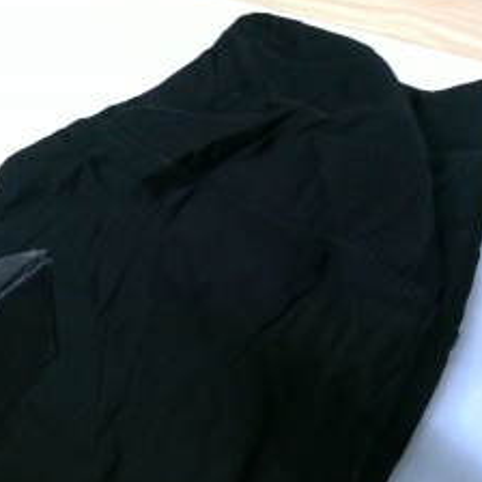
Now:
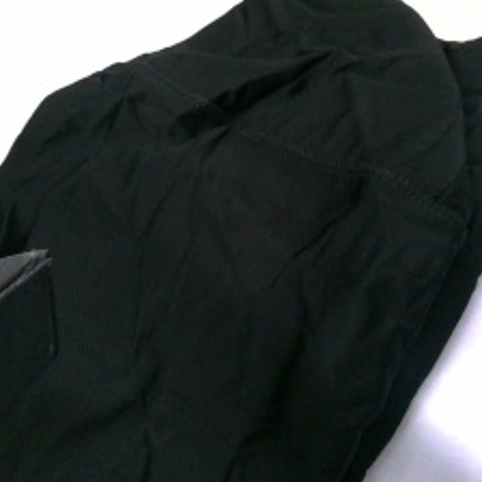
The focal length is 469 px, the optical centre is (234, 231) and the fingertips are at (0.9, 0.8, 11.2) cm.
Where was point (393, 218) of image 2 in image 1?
[358, 296]
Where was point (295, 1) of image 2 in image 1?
[265, 47]
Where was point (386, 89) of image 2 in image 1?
[352, 149]
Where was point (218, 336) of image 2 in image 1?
[181, 420]
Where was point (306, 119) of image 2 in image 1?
[272, 181]
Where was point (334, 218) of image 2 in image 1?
[300, 292]
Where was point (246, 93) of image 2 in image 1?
[211, 152]
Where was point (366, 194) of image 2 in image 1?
[332, 269]
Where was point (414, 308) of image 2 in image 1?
[381, 395]
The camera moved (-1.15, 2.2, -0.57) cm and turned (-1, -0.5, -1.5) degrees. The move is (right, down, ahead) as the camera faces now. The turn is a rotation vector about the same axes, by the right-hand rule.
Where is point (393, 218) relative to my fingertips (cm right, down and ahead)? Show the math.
In image 1: (358, 296)
Lens distortion: small
Without the rotation = (358, 296) rotated by (1, 0.5, 1.5) degrees = (360, 291)
Parallax in y = 291 - 218 = 73 px
Pixels from centre = 291 - 231 = 60 px
Depth = (focal length * move down - pixels from centre * move ahead) / parallax = (469 * 2.2 - 60 * (-0.57)) / 73 = (1031.8 - (-34.2)) / 73 = 1066 / 73 = 14.6 cm
Right of the camera = (x - centre x) * depth / focal length = (393 - 234) * 14.6 / 469 = 4.9 cm
Down from the camera = (y - centre y) * depth / focal length = (218 - 231) * 14.6 / 469 = -0.4 cm
Offset = (right, down, depth) - fingertips = (4.9, -0.4, 14.6) - (0.9, 0.8, 11.2) = (4.0, -1.2, 3.4) cm
Would closing now pinch that exact spot? no
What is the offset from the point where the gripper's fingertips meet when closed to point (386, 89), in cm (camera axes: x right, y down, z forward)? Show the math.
In image 1: (352, 149)
Lens distortion: small
Without the rotation = (352, 149) rotated by (1, 0.5, 1.5) degrees = (359, 144)
Parallax in y = 144 - 89 = 55 px
Pixels from centre = 144 - 231 = -87 px
Depth = (focal length * move down - pixels from centre * move ahead) / parallax = (469 * 2.2 - (-87) * (-0.57)) / 55 = (1031.8 - 49.59) / 55 = 982.21 / 55 = 17.9 cm
Right of the camera = (x - centre x) * depth / focal length = (386 - 234) * 17.9 / 469 = 5.8 cm
Down from the camera = (y - centre y) * depth / focal length = (89 - 231) * 17.9 / 469 = -5.4 cm
Offset = (right, down, depth) - fingertips = (5.8, -5.4, 17.9) - (0.9, 0.8, 11.2) = (4.9, -6.2, 6.7) cm
Would closing now pinch that exact spot? no
